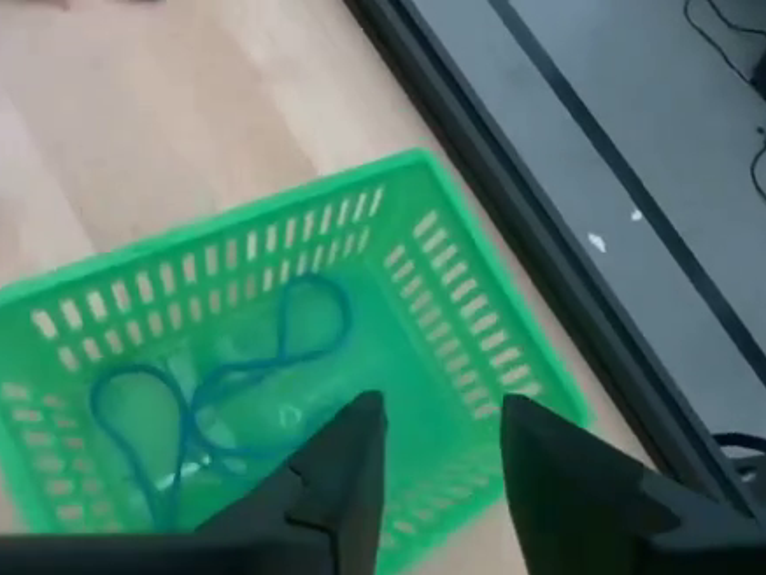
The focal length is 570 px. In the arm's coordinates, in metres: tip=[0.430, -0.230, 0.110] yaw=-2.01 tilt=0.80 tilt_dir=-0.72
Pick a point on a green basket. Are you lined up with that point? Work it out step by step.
Green basket: pixel (270, 353)
Where the gripper would land if lowered vertically: (340, 484)
Offset right in the picture ~ -0.029 m
Offset up in the picture ~ 0.046 m
Picture right, in the arm's axes = (cos(yaw), sin(yaw)) = (cos(-2.01), sin(-2.01)) = (-0.425, -0.905)
Picture up, in the arm's axes = (-sin(yaw), cos(yaw)) = (0.905, -0.425)
Move = offset right * picture right + offset up * picture up = -0.029 * (-0.425, -0.905) + 0.046 * (0.905, -0.425) = (0.054, 0.007) m
Target = tip + move = (0.430, -0.230) + (0.054, 0.007) = (0.484, -0.223) m
Distance to move = sqrt(0.054**2 + 0.007**2) = 0.054 m
Lined up (within 0.02 m)? 0.054 >= 0.02, so no
